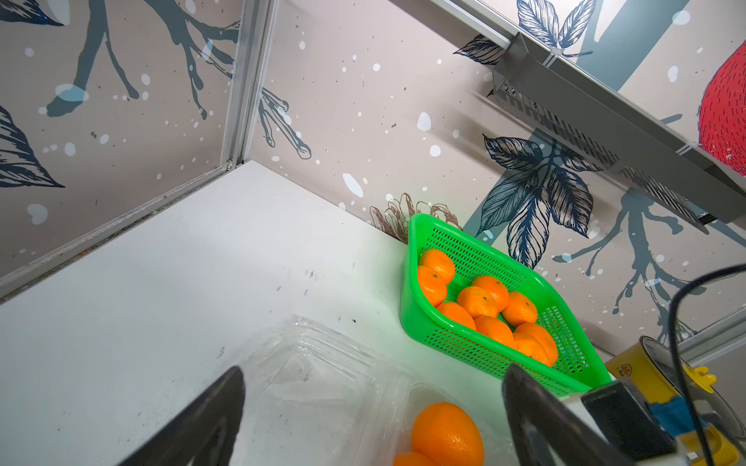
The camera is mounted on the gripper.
Q: Test: the basket width greater than 65 centimetres? Yes or no?
A: no
Q: Determine the distance from the orange at 447,439 to the basket at 558,377. I need it in cm.
A: That's roughly 21.6 centimetres.
